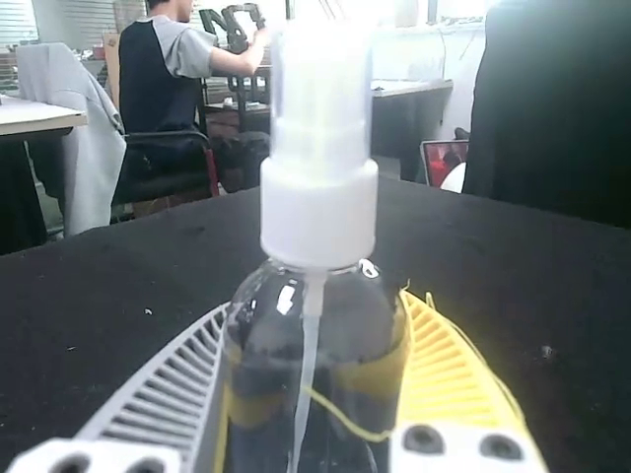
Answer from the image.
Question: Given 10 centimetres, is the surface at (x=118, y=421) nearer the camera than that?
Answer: yes

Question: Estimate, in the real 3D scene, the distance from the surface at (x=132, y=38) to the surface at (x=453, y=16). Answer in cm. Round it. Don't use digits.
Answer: one hundred forty-nine centimetres

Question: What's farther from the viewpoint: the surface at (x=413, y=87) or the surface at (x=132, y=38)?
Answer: the surface at (x=413, y=87)

